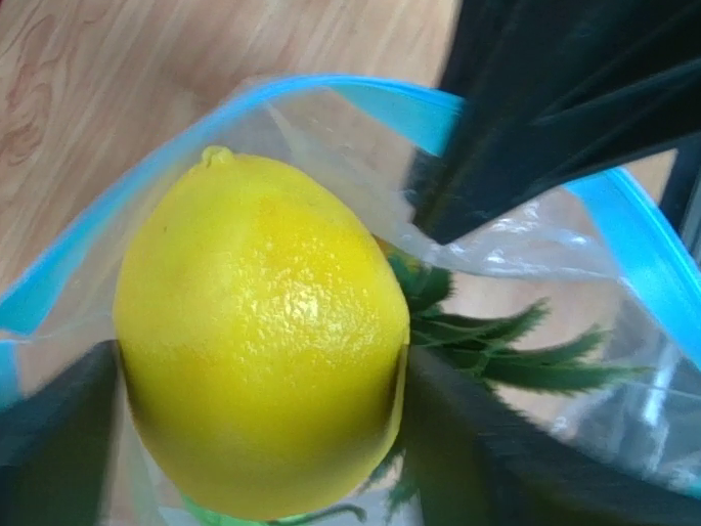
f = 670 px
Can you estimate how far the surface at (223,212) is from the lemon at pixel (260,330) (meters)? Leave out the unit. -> 0.025
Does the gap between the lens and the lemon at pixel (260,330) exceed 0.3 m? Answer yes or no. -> no
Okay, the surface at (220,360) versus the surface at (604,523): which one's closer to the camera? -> surface at (604,523)
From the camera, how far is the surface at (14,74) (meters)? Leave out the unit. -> 0.327
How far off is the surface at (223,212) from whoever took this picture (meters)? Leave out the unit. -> 0.130
